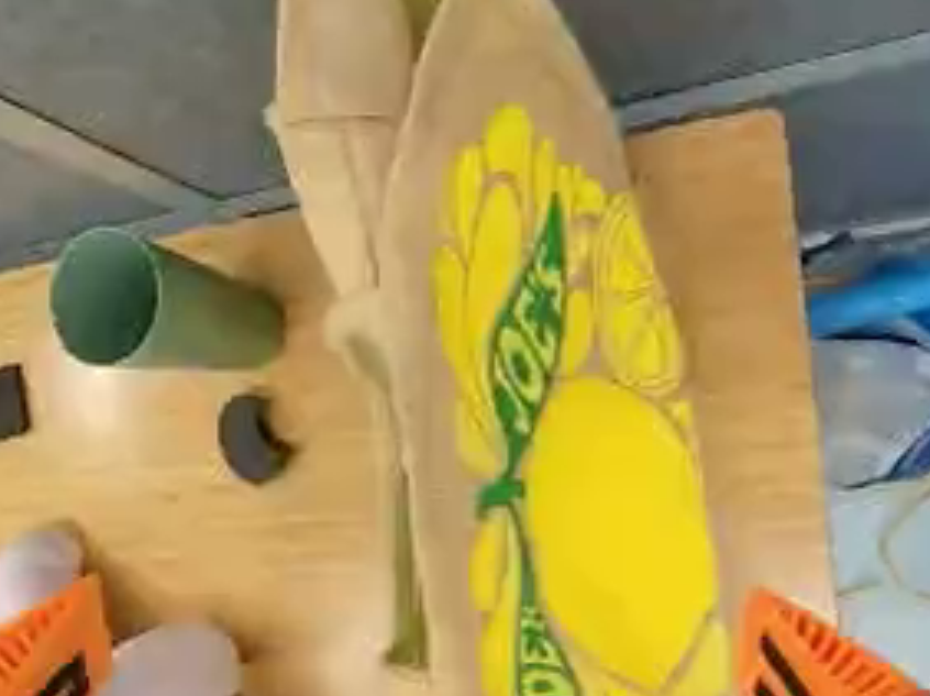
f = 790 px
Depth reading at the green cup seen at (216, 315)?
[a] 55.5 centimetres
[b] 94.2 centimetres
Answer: [a]
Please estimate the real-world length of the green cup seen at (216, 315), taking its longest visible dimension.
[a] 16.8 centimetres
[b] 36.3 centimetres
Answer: [a]
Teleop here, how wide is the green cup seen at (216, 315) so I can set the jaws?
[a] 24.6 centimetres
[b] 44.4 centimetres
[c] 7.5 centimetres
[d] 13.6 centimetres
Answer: [c]
